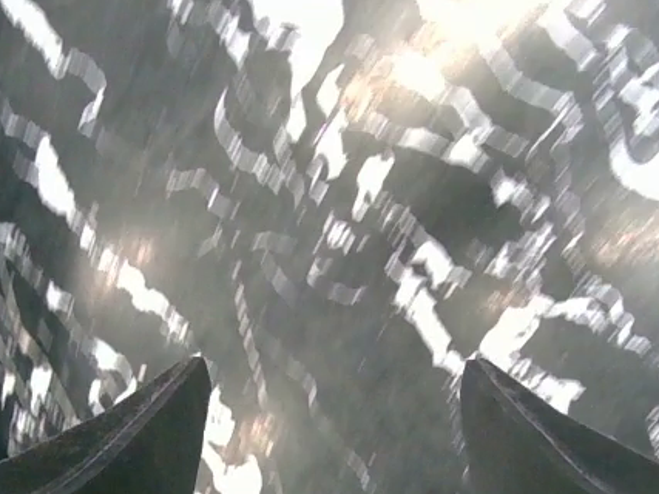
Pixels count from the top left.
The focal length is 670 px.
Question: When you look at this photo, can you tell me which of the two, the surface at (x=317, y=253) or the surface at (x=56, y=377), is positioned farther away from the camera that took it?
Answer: surface at (x=56, y=377)

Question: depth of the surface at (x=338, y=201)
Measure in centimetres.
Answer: 25.3

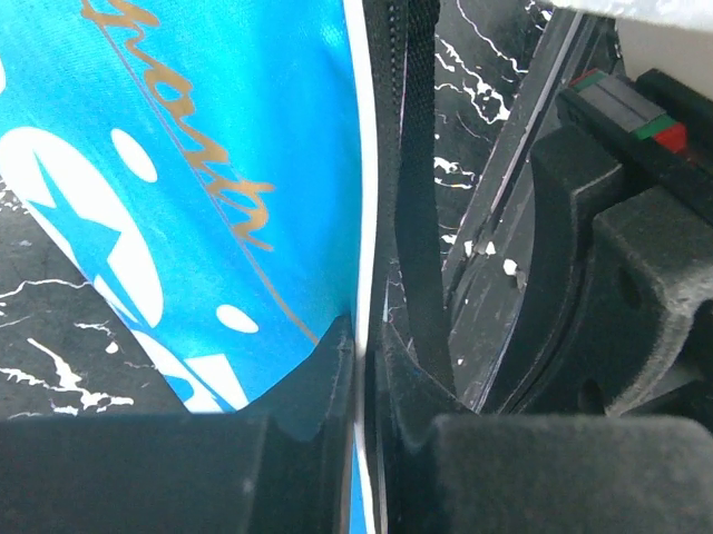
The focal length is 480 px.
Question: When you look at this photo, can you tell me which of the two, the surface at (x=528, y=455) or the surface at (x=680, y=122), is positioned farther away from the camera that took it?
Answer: surface at (x=680, y=122)

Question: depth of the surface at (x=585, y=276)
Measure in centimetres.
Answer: 9.8

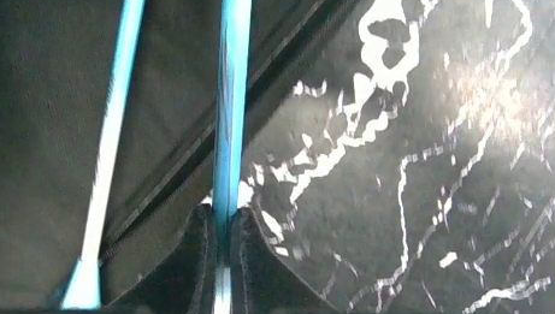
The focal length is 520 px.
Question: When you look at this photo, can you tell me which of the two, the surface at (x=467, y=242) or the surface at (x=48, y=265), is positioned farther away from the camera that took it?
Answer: surface at (x=48, y=265)

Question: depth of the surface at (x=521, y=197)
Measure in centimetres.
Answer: 22.9

